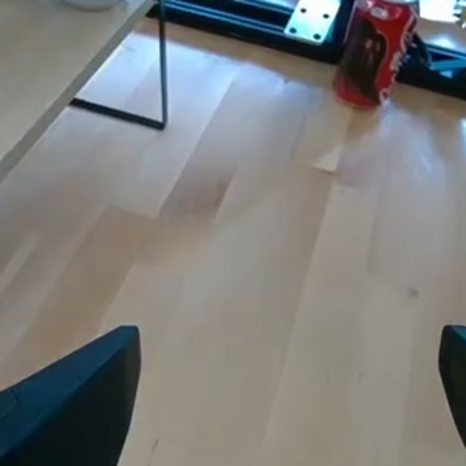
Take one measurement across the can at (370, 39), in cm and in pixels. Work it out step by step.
Real span ≈ 6.1 cm
Endpoints: (347, 34), (405, 49)
Span in the image = √((405 − 347)² + (49 − 34)²) = 60 px
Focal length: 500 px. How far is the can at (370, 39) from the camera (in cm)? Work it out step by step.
Distance = focal length × real span / span in the image = 500 × 6.1 / 60 = 50.8 cm
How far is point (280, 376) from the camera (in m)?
0.367
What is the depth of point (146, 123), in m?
0.517
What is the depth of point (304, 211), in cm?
46.7
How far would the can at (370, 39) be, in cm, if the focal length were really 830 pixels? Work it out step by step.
Distance = focal length × real span / span in the image = 830 × 6.1 / 60 = 84.4 cm
